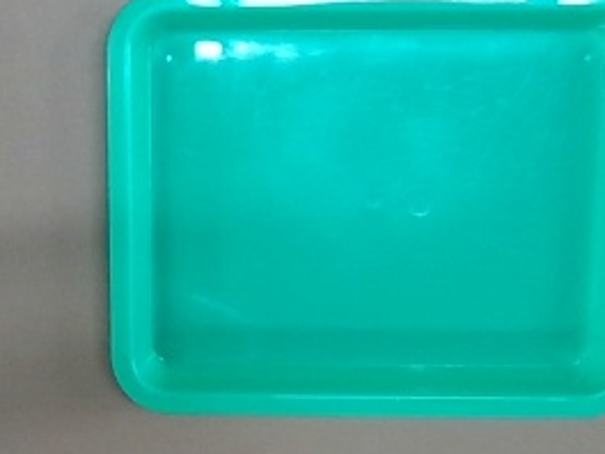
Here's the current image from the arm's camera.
Query: The spot at (429, 65): less than 10 in from camera?
Result: no
Query: What distance is there between the spot at (205, 138) and the spot at (40, 278)? (Unit: inches)
Result: 5.6 in
Query: 10 in: is the spot at (205, 138) farther than that from the camera?
Result: yes
